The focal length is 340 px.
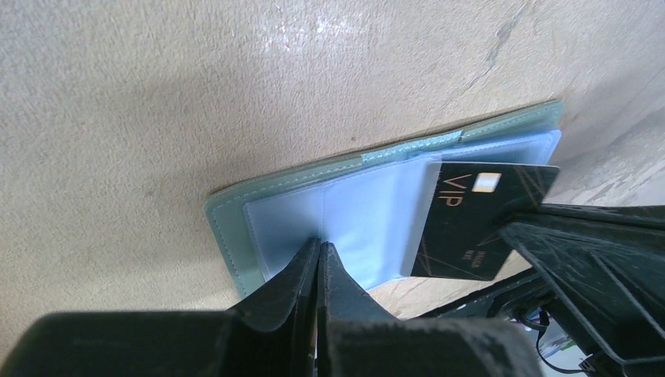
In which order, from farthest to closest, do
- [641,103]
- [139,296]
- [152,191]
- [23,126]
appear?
[641,103] → [139,296] → [152,191] → [23,126]

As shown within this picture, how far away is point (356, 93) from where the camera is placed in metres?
0.11

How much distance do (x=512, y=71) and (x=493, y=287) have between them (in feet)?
0.81

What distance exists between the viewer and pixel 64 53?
0.235ft

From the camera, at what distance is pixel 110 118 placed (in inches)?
3.31

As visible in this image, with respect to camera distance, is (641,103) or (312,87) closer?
(312,87)

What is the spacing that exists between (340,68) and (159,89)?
49mm

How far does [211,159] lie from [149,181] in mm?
19

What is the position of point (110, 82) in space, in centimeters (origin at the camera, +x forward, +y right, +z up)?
(7.8, -5.4, 2.6)

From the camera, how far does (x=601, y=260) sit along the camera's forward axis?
0.455 ft

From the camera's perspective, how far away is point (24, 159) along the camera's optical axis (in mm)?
83

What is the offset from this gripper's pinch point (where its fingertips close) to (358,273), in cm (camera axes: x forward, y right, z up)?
(2.8, 1.9, -1.9)

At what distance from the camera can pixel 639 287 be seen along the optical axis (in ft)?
0.45

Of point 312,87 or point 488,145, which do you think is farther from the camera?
point 488,145

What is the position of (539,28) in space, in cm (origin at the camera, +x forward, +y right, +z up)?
(11.8, 7.1, 5.8)

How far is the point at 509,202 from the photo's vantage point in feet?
0.49

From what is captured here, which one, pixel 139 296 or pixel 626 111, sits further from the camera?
pixel 626 111

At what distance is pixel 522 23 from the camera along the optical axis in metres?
0.11

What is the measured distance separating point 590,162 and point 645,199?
16.4 cm

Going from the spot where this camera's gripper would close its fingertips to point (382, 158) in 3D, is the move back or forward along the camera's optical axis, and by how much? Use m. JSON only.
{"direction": "back", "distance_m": 0.018}

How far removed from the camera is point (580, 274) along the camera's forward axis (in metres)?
0.15

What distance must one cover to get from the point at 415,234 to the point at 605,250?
0.08 m

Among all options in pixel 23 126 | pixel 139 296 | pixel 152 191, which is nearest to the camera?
pixel 23 126

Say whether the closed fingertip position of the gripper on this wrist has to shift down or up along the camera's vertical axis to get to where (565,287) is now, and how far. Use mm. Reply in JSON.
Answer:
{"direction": "down", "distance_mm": 20}

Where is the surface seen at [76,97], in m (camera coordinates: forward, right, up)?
(0.078, -0.061, 0.022)

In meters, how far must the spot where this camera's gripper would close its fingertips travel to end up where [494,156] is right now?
0.09

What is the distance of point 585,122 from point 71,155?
220 mm
